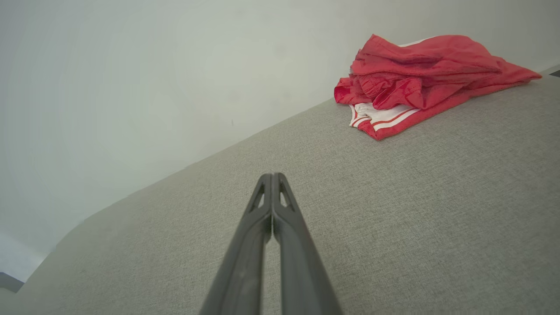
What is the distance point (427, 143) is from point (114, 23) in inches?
28.32

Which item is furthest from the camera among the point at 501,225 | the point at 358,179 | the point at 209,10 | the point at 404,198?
the point at 209,10

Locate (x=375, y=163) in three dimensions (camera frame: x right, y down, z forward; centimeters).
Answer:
(10.8, -1.2, 24.2)

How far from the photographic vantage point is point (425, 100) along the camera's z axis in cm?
25.8

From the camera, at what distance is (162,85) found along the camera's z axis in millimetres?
584

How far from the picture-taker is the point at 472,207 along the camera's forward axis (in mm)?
167

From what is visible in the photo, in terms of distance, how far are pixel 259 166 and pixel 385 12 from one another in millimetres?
535

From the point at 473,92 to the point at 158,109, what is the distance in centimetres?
70.6

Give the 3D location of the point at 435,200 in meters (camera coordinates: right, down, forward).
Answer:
(0.137, 0.024, 0.184)

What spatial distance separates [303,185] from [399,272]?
0.442 ft

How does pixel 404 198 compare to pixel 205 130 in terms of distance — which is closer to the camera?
pixel 404 198

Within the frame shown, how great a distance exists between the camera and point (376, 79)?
28.3 centimetres

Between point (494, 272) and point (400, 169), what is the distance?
0.115 m

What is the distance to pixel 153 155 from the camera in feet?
2.269

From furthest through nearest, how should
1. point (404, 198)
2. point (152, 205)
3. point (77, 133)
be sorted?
point (77, 133) → point (152, 205) → point (404, 198)

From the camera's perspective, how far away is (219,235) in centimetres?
25.9

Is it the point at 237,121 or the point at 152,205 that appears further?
the point at 237,121

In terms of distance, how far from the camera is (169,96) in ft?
1.968

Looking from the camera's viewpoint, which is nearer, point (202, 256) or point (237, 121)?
point (202, 256)

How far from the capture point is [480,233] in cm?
15.2

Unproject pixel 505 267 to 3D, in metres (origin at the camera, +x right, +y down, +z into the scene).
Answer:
(0.150, 0.062, 0.133)

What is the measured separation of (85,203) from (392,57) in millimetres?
1044

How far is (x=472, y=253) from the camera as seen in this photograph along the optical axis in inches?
5.74
